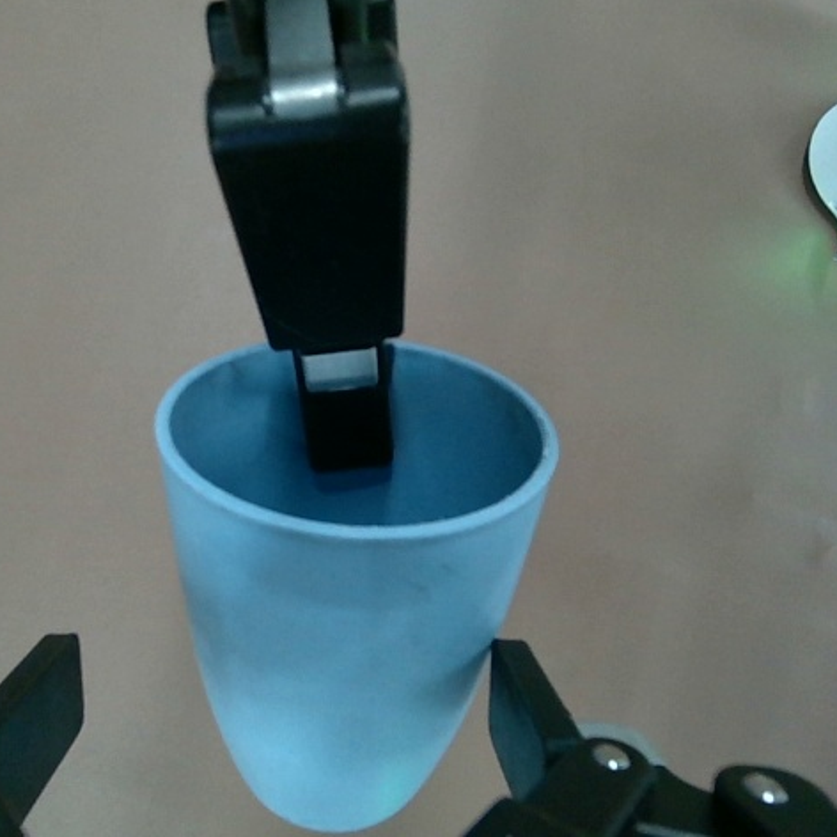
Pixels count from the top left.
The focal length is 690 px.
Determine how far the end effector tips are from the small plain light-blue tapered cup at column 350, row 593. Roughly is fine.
Around 5 centimetres, I'd say.
